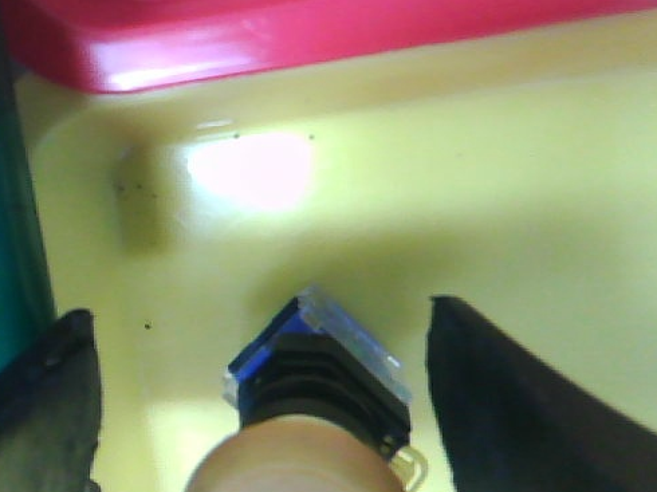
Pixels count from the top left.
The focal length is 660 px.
Which side of centre would the yellow tray at <507, 173> appear on in a copy of this photo wrongly mirrored left-to-right once, left or right?
1: right
2: left
2
In an upside-down mirrored copy of this picture, flipped only top to bottom, which half holds the part of the yellow tray at <507, 173>: left or right?
1: right
2: left
1
